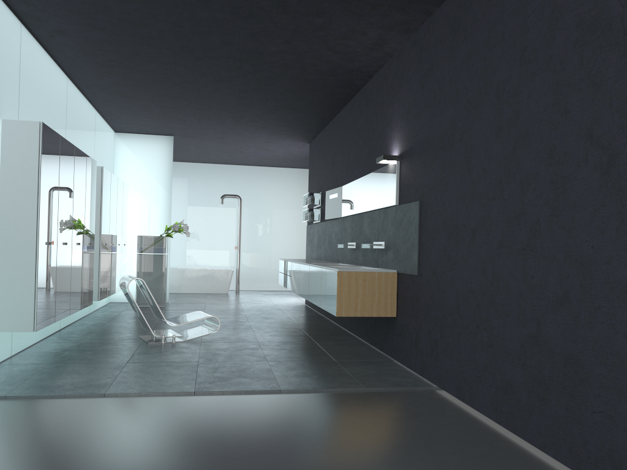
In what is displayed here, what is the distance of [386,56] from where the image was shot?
6.92m

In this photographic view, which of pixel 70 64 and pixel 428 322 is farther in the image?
pixel 70 64

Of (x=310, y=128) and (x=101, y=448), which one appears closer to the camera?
(x=101, y=448)

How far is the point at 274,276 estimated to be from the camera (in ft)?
54.2

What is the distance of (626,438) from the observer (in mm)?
2878

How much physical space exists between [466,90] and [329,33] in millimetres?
2119

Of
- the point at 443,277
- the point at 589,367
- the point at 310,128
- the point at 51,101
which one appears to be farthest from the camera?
the point at 310,128

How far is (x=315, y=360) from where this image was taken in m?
6.37

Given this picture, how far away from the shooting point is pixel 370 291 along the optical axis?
21.0ft

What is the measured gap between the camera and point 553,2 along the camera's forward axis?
3.61m

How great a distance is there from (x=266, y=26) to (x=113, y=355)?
416 cm

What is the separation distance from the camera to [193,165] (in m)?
16.1

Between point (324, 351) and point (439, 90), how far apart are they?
3.47 meters

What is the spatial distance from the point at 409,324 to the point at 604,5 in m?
3.75

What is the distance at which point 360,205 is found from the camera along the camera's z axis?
8.09 metres

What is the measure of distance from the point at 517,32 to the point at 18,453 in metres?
4.48

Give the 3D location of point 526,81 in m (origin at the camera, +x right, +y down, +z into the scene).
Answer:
(1.53, -1.19, 3.91)

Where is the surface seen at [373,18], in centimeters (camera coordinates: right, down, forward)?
(64, -244, 578)

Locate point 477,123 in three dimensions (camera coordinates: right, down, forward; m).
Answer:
(1.39, -1.05, 4.62)

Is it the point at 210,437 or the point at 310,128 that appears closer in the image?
the point at 210,437

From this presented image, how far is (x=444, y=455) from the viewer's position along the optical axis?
3552 millimetres

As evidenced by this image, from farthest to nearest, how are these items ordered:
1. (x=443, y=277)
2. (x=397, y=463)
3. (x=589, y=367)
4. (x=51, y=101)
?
1. (x=51, y=101)
2. (x=443, y=277)
3. (x=397, y=463)
4. (x=589, y=367)

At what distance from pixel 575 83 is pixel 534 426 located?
226 centimetres
